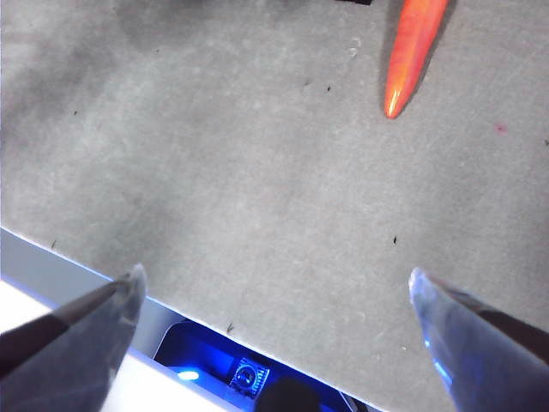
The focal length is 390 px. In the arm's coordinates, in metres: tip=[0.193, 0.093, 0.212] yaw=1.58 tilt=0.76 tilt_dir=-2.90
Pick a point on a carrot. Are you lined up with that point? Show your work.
Carrot: at (420, 15)
Spot straight below the gripper: (331, 323)
Offset right in the image ≈ 0.093 m
Offset up in the image ≈ 0.260 m
Image right, in the arm's axes = (cos(yaw), sin(yaw)) = (cos(1.58), sin(1.58)) = (-0.009, 1.000)
Image up, in the arm's axes = (-sin(yaw), cos(yaw)) = (-1.000, -0.009)
Move = offset right * image right + offset up * image up = 0.093 * (-0.009, 1.000) + 0.260 * (-1.000, -0.009) = (-0.261, 0.091) m
New position = tip + move = (0.193, 0.093) + (-0.261, 0.091) = (-0.068, 0.184) m
Distance to move = sqrt((-0.261)^2 + 0.091^2) = 0.276 m
Lined up (within 0.02 m)? 0.276 >= 0.02, so no
